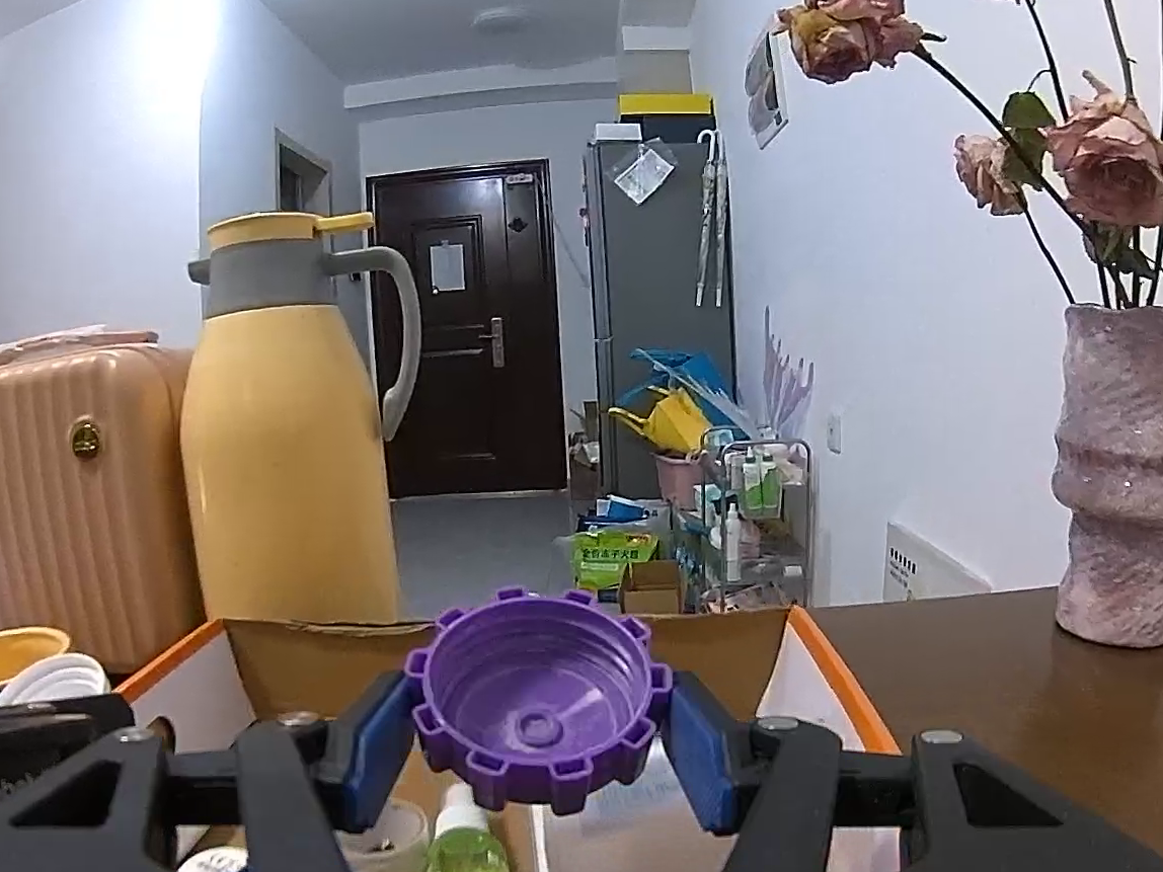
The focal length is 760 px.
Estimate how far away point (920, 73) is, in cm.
103.4
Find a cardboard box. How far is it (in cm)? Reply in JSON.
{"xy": [651, 585], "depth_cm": 221.5}
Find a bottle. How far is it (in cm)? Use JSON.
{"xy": [466, 860], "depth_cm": 26.5}
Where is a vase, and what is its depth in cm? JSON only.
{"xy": [1136, 416], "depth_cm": 38.0}
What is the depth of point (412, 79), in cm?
405.9
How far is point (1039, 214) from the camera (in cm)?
78.9
